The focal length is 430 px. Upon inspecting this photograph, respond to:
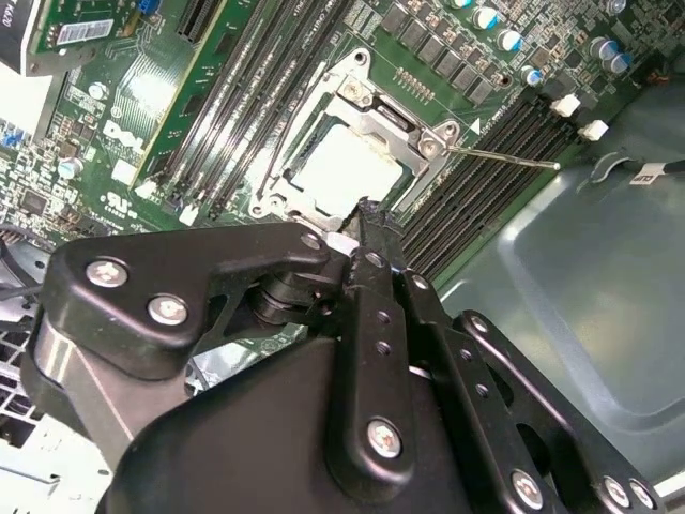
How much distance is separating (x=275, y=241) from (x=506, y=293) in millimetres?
150

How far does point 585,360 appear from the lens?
162 millimetres

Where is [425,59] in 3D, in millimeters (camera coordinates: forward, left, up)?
(187, -38, 86)

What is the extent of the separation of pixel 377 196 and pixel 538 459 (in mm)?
150

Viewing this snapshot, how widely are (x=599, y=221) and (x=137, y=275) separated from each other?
195 millimetres

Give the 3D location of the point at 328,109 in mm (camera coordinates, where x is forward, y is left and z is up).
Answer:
(199, 6, 68)

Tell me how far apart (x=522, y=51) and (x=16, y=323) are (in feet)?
1.081

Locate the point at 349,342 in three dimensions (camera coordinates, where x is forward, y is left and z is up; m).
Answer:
(0.081, -0.002, -0.017)

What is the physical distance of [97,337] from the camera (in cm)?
6.5

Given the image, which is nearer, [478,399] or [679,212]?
[478,399]

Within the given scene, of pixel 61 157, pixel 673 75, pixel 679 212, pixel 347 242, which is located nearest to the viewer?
pixel 347 242

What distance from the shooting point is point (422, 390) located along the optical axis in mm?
87

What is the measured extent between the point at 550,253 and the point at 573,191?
0.036 m

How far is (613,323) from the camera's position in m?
0.161

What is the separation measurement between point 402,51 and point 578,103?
0.081m

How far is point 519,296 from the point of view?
8.17 inches

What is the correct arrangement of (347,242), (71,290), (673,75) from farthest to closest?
(673,75), (347,242), (71,290)

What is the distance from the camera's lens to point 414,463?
2.42 inches

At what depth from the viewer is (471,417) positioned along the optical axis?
0.075 m

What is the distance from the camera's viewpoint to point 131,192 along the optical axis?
0.744ft

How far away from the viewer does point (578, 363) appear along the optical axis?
0.164 m

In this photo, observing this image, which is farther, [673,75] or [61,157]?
[61,157]

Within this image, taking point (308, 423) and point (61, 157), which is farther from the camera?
point (61, 157)
